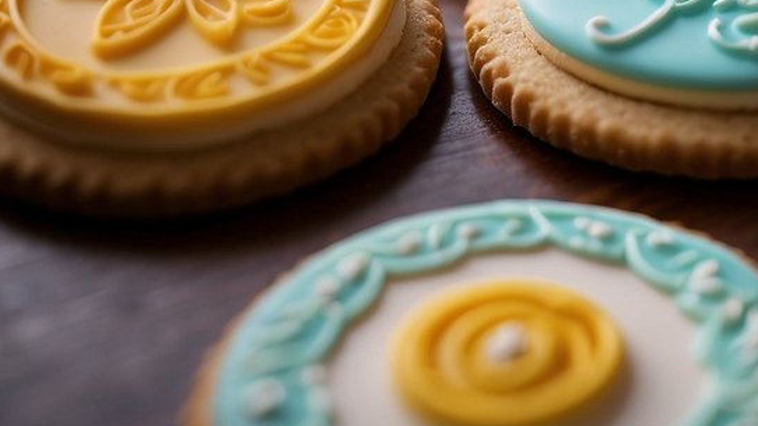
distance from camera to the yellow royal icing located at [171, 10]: 29.6 cm
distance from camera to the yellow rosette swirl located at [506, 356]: 25.7 cm
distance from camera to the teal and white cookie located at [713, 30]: 30.1 cm
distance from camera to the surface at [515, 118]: 30.1 cm
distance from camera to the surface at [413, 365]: 25.5 cm
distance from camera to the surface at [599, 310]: 26.4 cm
